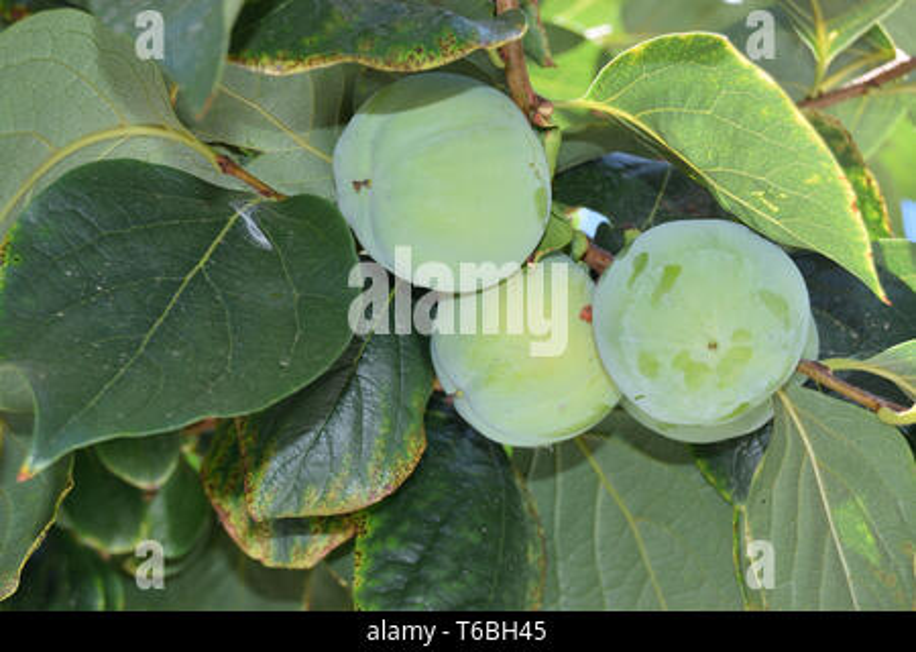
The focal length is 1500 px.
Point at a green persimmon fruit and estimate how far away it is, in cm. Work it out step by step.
Pixel: (442, 182)
Opposite edges: (365, 102), (522, 261)
Apparent span = √((522 − 365)² + (261 − 102)²) = 223 px
True span ≈ 6.0 cm
Distance from the camera = focal length × true span / apparent span = 1500 × 6.0 / 223 = 40.4 cm
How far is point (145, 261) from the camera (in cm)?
40.3
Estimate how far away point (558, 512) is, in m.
0.539
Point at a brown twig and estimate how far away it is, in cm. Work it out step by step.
Pixel: (845, 388)
Opposite edges: (798, 363), (904, 410)
Apparent span = √((904 − 798)² + (410 − 363)²) = 116 px
True span ≈ 3.5 cm
Distance from the camera = focal length × true span / apparent span = 1500 × 3.5 / 116 = 45.3 cm
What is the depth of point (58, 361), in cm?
36.4
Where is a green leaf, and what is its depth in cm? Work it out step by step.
Pixel: (735, 141)
Opposite edges: (625, 51), (882, 292)
Apparent span = √((882 − 625)² + (292 − 51)²) = 352 px
True span ≈ 9.5 cm
Distance from the camera = focal length × true span / apparent span = 1500 × 9.5 / 352 = 40.5 cm
